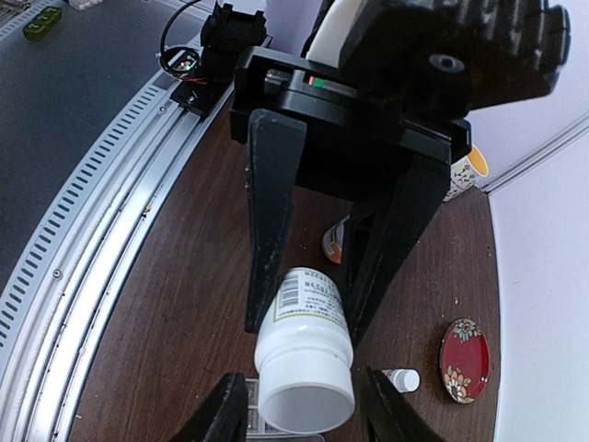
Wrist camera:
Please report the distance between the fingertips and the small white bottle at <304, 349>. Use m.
0.019 meters
